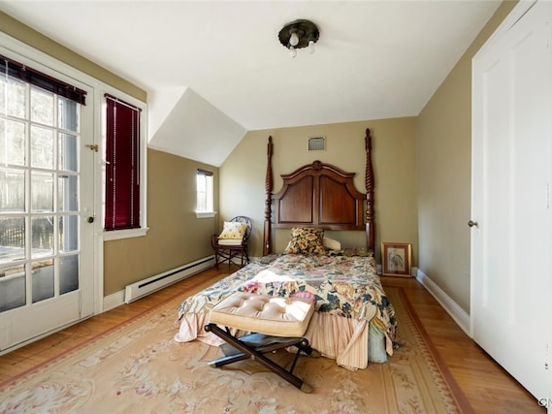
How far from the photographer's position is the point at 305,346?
171 centimetres

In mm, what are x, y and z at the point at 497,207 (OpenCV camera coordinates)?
(1521, 6, 1871)

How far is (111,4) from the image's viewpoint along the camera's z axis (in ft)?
5.85

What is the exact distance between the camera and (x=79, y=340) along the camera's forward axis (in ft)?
6.89

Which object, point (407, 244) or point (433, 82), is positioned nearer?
point (433, 82)

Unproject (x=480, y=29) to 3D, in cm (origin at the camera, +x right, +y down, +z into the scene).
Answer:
(163, -142, 216)

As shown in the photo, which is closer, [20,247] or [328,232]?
[20,247]

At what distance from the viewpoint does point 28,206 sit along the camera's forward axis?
6.75 ft

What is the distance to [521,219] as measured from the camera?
1.64m

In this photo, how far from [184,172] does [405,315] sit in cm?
346

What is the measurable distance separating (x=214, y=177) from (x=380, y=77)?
3165mm

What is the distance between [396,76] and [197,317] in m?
3.16

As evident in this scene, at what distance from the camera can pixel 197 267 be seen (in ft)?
14.0

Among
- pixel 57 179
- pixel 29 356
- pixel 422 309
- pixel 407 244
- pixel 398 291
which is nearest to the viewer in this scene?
pixel 29 356

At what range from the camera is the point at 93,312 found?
258 cm

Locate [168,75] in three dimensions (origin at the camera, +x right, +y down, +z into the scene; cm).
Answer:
(-119, -145, 284)

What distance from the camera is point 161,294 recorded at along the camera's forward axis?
3.25 meters

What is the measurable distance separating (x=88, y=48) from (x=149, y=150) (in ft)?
4.03

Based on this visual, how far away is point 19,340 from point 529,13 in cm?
412

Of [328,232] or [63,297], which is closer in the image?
[63,297]

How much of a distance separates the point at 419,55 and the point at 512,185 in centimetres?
154

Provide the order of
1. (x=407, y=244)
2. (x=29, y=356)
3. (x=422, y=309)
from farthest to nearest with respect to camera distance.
(x=407, y=244), (x=422, y=309), (x=29, y=356)

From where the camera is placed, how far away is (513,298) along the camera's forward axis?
170 cm
